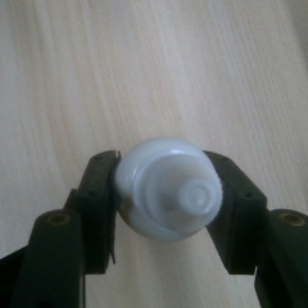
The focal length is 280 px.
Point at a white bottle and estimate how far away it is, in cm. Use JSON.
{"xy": [166, 195], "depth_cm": 7.3}
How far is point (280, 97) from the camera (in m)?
0.13
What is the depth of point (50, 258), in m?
0.06
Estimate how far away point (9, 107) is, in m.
0.13
